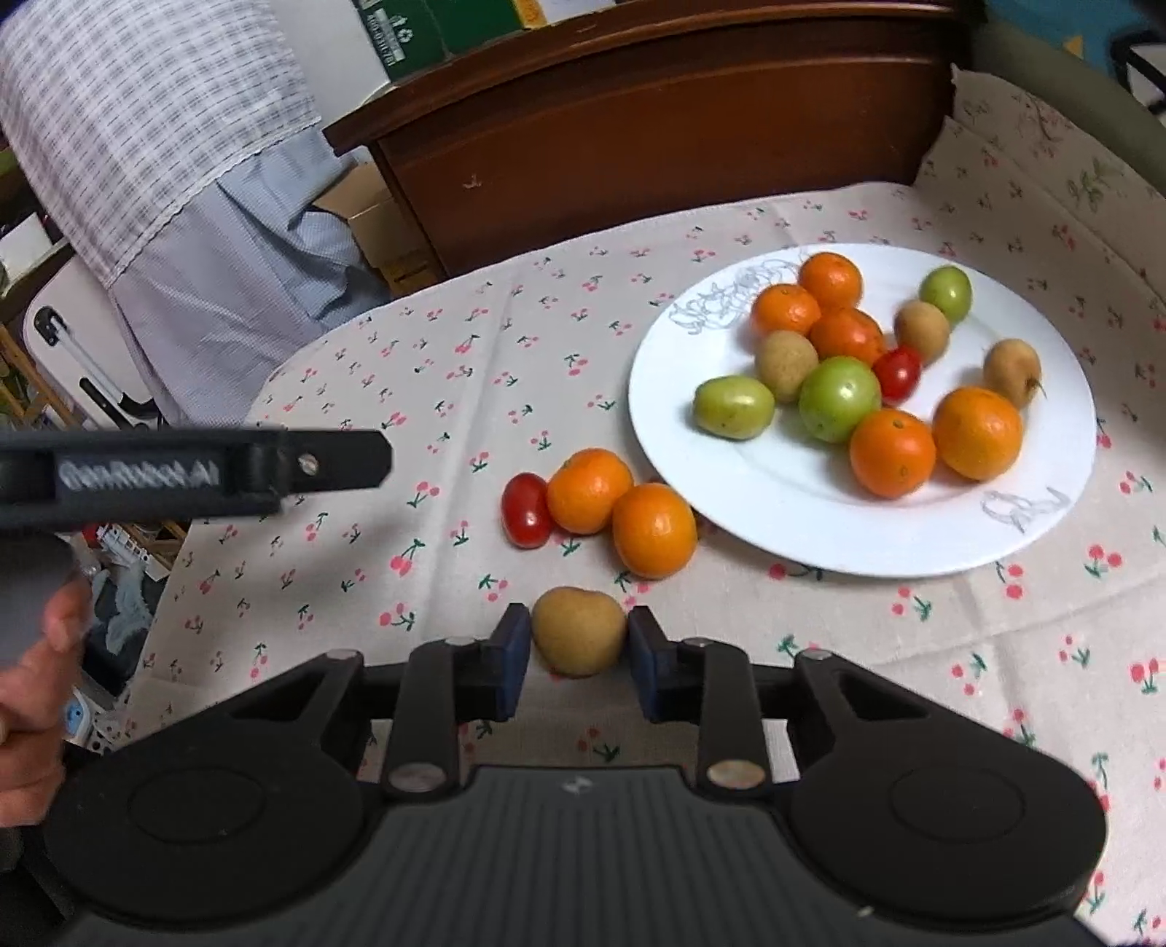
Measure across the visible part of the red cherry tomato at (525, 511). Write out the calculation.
Real size ≈ 3.0 cm
Edges: (518, 474), (533, 548)
Apparent size = √((533 - 518)² + (548 - 474)²) = 76 px
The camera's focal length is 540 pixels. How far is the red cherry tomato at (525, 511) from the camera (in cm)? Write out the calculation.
Depth = focal length · real size / apparent size = 540 · 3.0 / 76 = 21.3 cm
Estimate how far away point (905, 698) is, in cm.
6.8
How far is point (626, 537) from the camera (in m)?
0.172
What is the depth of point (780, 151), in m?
0.309
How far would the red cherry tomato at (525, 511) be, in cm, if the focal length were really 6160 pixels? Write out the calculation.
Depth = focal length · real size / apparent size = 6160 · 3.0 / 76 = 243.2 cm
